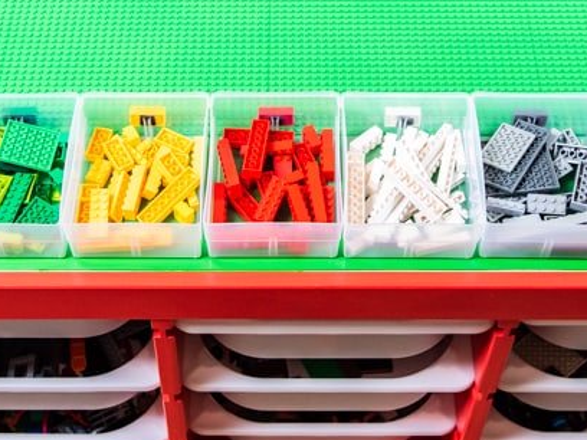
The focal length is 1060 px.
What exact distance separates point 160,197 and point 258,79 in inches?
9.5

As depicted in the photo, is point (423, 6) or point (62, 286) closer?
point (62, 286)

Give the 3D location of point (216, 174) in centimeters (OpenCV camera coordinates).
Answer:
(-10, -6, 140)

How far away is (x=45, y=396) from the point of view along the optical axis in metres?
1.66

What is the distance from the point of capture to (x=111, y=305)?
4.42 feet

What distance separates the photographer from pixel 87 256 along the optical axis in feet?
4.41

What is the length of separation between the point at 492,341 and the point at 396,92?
364 millimetres

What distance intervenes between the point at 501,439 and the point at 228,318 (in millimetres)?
555

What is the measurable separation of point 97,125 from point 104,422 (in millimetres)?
550

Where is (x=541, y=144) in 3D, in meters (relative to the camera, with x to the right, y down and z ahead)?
(0.33, -0.10, 1.40)

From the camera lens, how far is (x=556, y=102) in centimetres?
143

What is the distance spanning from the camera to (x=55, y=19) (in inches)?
61.4

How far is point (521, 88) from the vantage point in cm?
149

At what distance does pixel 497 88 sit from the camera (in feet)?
4.88

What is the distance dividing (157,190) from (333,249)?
9.7 inches

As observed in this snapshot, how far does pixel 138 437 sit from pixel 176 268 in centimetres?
45

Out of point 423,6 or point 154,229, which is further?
point 423,6

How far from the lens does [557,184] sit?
1.37 metres

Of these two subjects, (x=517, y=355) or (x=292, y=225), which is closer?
(x=292, y=225)

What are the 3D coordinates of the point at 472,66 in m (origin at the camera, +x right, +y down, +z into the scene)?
(0.26, -0.22, 1.51)

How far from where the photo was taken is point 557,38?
1.54 metres
